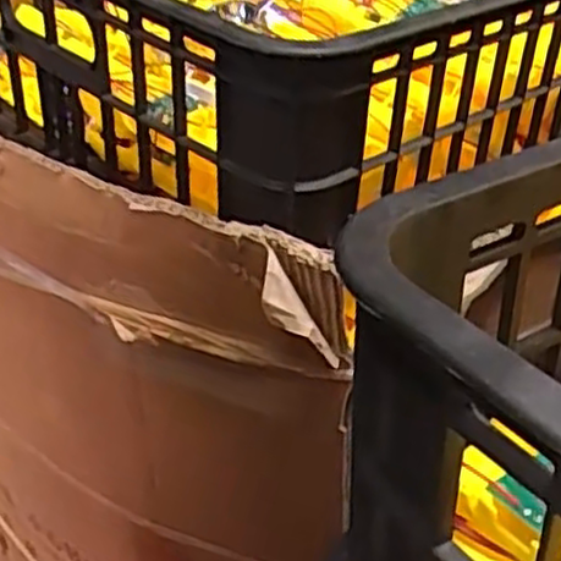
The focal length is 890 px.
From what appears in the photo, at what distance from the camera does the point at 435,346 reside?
18.6cm

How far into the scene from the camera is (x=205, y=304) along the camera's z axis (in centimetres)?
44.7

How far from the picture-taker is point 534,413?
16.7 centimetres

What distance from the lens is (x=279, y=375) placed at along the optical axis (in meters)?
0.45

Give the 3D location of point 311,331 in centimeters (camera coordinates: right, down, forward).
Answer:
(1.4, 2.3, 40.5)

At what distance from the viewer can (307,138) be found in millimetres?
398

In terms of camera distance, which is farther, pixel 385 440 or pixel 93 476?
pixel 93 476

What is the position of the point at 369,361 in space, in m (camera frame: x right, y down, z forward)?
(0.023, 0.021, 0.226)

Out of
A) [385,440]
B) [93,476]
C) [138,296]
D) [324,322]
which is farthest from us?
[93,476]

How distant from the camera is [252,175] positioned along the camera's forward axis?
42.0 centimetres

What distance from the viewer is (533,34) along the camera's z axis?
0.49 meters

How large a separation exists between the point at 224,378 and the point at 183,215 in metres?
0.10

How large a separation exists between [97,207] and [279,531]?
0.23 meters

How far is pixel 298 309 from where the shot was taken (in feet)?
1.32

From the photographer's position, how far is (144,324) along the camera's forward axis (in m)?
0.47

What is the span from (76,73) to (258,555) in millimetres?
306

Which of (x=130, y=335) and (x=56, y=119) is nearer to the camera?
(x=130, y=335)

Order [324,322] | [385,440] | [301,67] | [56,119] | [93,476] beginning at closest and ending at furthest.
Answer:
[385,440] → [301,67] → [324,322] → [56,119] → [93,476]

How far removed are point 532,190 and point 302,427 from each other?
24.9cm

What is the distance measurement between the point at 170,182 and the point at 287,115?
0.11 metres

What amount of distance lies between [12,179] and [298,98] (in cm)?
17.8

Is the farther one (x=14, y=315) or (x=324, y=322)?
(x=14, y=315)

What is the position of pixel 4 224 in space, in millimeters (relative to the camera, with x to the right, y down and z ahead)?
(-152, -31, 501)
